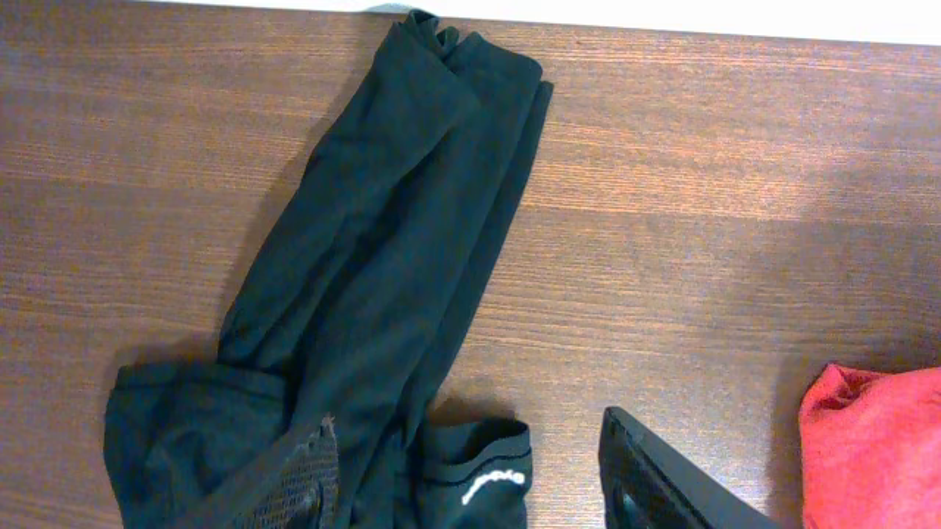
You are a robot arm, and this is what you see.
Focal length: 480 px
To line the gripper up with the small white logo near (x=497, y=475) in its own frame, it must move 19 cm down.
Moving straight along its axis, the tool tip reaches the level of the red cloth near (x=871, y=412) after 17 cm.
To line up with the red cloth near (x=871, y=412), the gripper must shift right.
